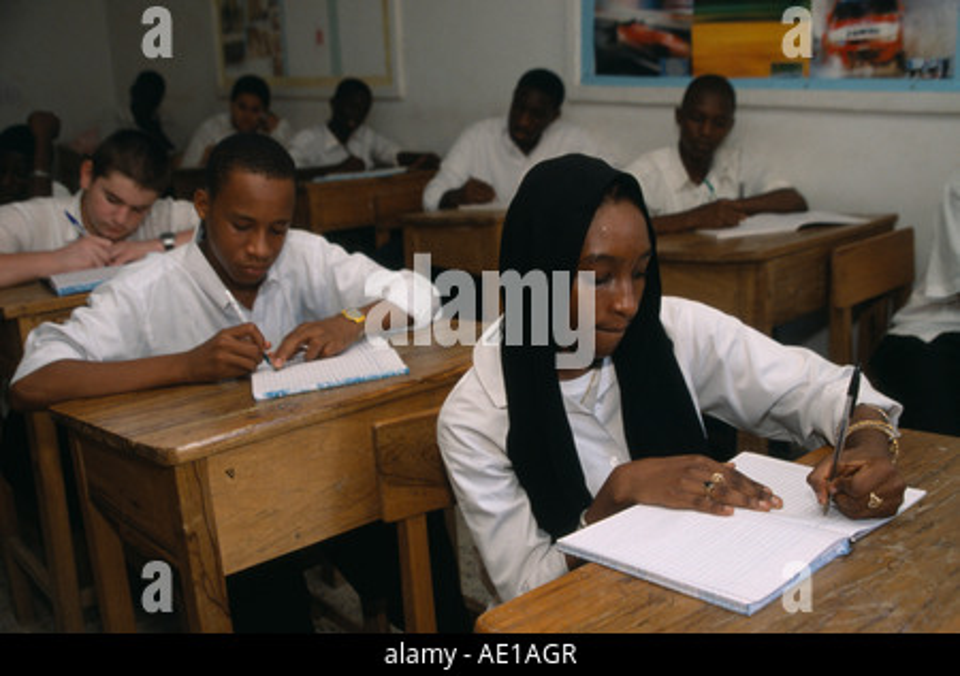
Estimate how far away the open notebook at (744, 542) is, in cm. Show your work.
Opposite edges: (557, 545), (889, 519)
Physical size: about 35.6 cm
Size in pixels = sqrt((889 - 557)^2 + (545 - 519)^2) = 333 px
Focal length: about 980 px
Distance from the camera = focal length * physical size / size in pixels = 980 * 35.6 / 333 = 104.8 cm
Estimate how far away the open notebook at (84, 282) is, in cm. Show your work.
Opposite edges: (46, 281), (120, 269)
Physical size: about 18.4 cm
Size in pixels = sqrt((120 - 46)^2 + (281 - 269)^2) = 75 px
Distance from the camera = focal length * physical size / size in pixels = 980 * 18.4 / 75 = 240.4 cm
